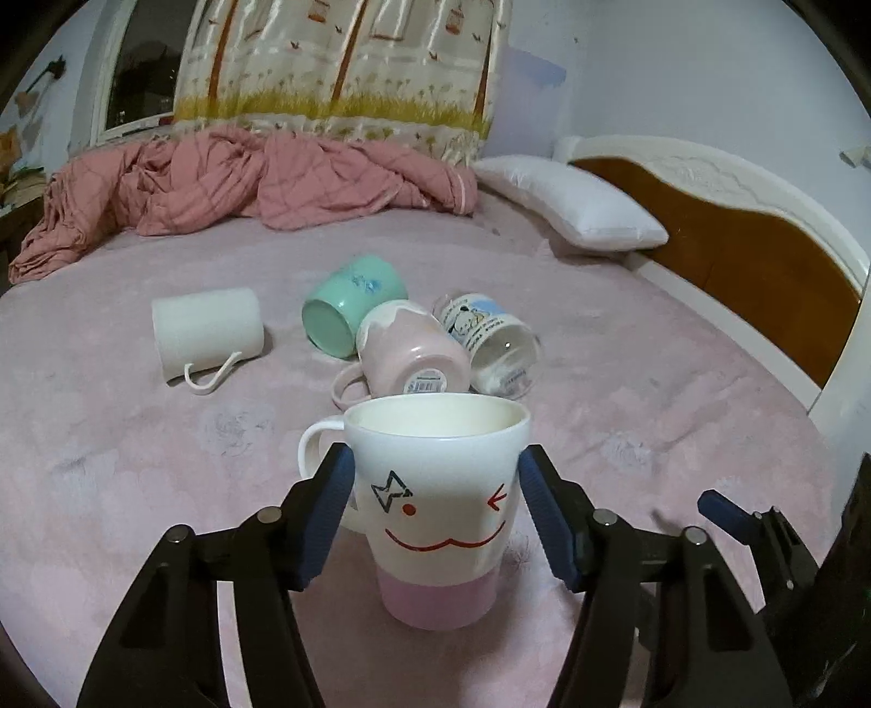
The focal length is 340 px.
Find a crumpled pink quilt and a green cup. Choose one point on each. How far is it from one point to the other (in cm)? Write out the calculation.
Crumpled pink quilt: at (245, 185), depth ≈ 70.1 cm
Green cup: at (349, 311), depth ≈ 30.5 cm
Gap in the image plane ≈ 60.4 cm
Depth gap = 70.1 - 30.5 = 39.6 cm
Straight-line distance = √(gap in the image plane² + depth gap²) = √(60.4² + 39.6²) = 72.2 cm
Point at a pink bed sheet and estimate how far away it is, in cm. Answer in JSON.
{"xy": [681, 436], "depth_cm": 29.7}
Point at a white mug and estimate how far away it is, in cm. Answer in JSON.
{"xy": [207, 333], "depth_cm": 25.1}
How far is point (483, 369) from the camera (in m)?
0.305
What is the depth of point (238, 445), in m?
0.219
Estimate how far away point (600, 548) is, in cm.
6.4
